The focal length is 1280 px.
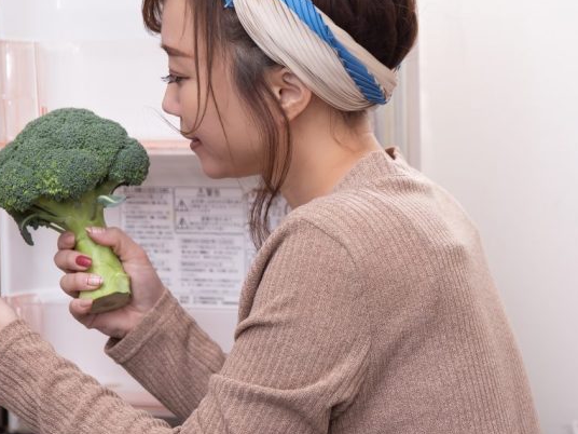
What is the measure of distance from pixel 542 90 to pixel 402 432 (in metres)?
0.95

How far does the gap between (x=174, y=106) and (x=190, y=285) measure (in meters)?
0.57

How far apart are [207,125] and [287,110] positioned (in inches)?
3.0

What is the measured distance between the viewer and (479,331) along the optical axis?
1074 millimetres

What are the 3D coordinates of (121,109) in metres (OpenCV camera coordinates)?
(-0.21, -0.14, 1.68)

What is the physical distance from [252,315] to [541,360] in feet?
3.16

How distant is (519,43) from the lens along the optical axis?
1.88 meters

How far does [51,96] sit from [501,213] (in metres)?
0.68

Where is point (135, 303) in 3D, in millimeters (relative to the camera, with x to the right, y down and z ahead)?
(-157, 89, 1333)

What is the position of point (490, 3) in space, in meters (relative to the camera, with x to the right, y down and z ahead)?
(0.30, -0.32, 1.88)

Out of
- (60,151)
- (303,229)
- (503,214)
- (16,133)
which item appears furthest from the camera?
(503,214)

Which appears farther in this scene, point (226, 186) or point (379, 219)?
point (226, 186)

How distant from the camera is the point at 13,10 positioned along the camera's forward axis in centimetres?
167

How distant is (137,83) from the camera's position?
66.0 inches

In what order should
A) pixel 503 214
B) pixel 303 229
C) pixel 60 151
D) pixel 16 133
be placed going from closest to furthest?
pixel 303 229 → pixel 60 151 → pixel 16 133 → pixel 503 214

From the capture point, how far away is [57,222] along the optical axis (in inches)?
51.9

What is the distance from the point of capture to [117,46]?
168cm

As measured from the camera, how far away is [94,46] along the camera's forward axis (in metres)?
1.68

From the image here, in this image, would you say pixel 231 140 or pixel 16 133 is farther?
pixel 16 133

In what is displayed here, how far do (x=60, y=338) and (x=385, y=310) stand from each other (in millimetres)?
805

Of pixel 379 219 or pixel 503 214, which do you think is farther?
pixel 503 214

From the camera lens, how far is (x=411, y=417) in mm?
1046

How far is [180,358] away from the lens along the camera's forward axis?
4.32ft
